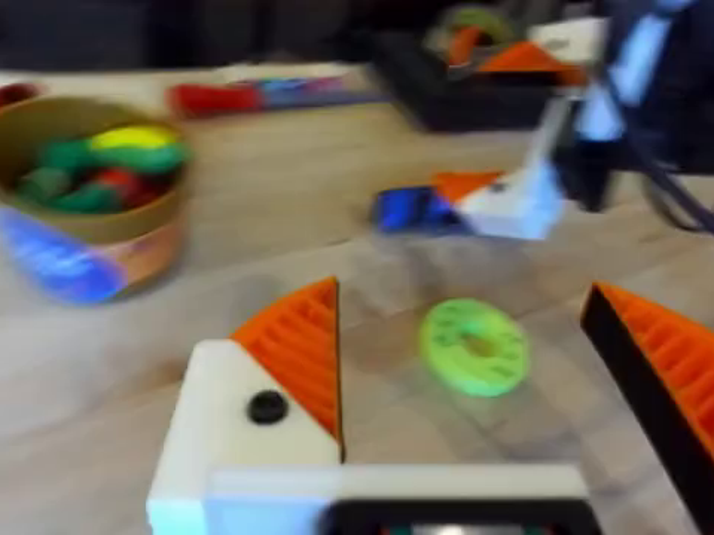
Which is nearer to us in this shot, point 158,208 or point 646,229? point 158,208
Please report the distance between the lens and point 616,76. (in metres) Digits only. 0.32
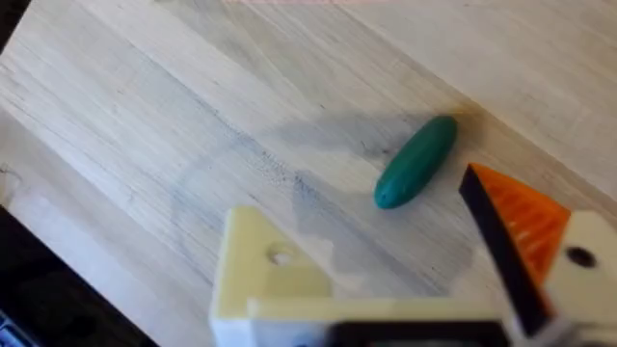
Which is nearer to us in this shot, the green vegetable at pixel 416,160 or point 262,176? green vegetable at pixel 416,160
Please report the distance between the lens and point 435,235. (in metres) Digits only. 0.30
